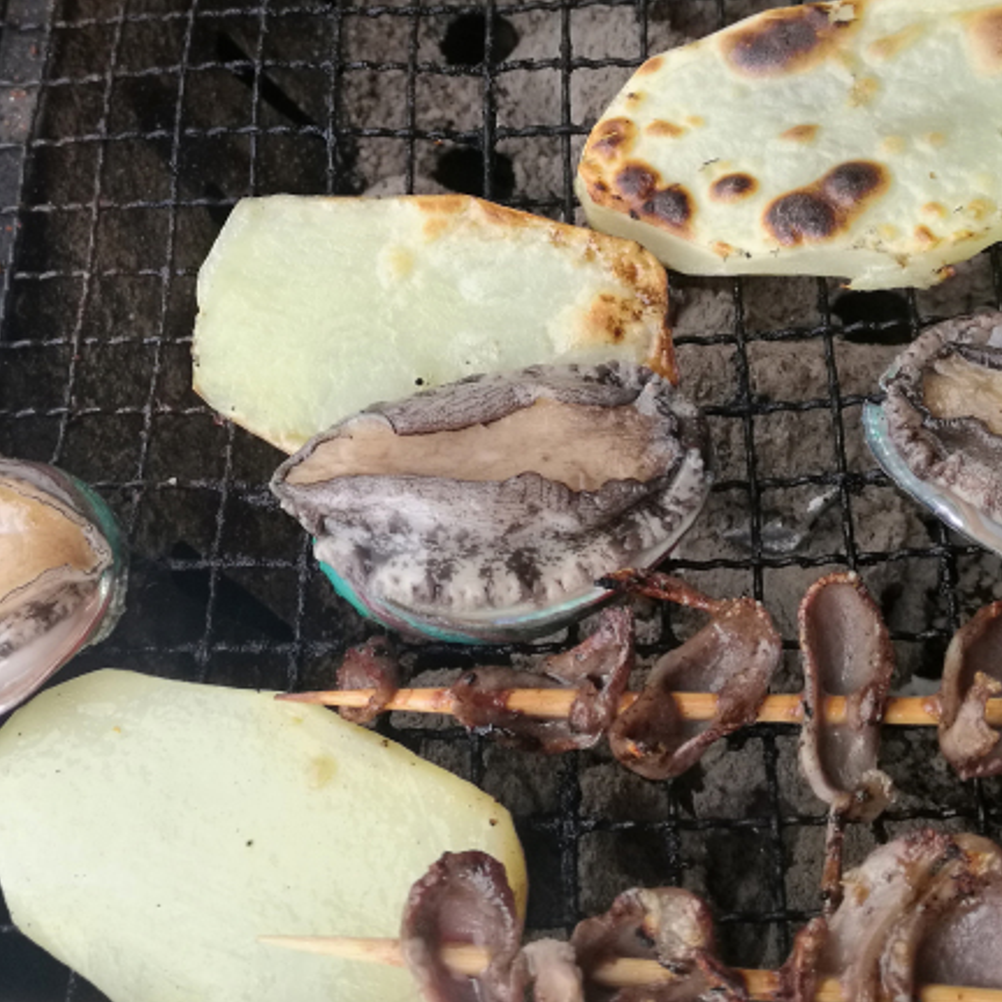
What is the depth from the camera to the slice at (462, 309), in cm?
25.7
